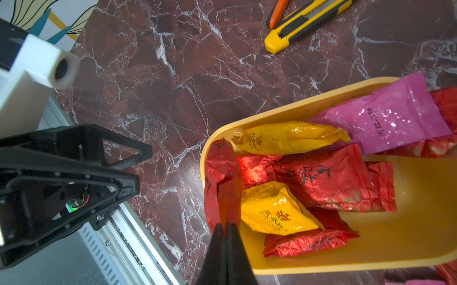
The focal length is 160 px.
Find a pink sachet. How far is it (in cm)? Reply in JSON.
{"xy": [388, 119], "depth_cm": 14.5}
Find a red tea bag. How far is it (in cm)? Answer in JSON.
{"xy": [313, 240], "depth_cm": 17.2}
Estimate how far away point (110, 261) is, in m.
0.319
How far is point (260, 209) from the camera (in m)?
0.179
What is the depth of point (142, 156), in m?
0.215
